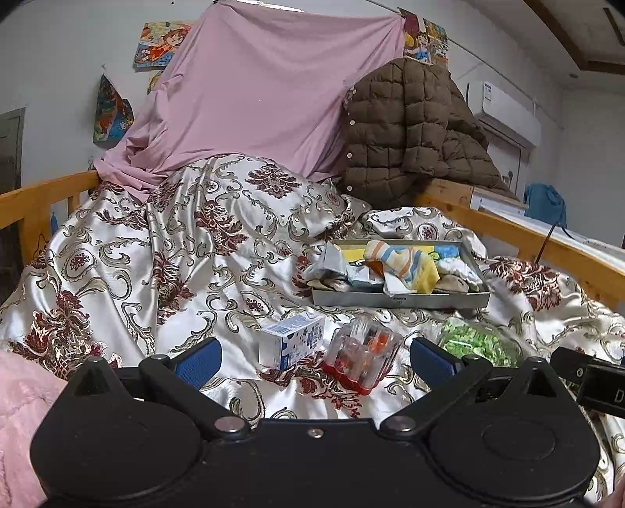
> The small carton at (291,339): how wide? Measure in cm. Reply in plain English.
The estimated width of the small carton at (291,339) is 5.9 cm.
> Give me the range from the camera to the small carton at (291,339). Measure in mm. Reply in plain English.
The range from the camera to the small carton at (291,339) is 375 mm.
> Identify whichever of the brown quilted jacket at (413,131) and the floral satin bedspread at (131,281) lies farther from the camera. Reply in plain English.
Between the brown quilted jacket at (413,131) and the floral satin bedspread at (131,281), the more distant from the lens is the brown quilted jacket.
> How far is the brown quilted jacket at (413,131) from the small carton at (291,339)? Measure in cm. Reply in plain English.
The straight-line distance between the brown quilted jacket at (413,131) and the small carton at (291,339) is 89.1 cm.
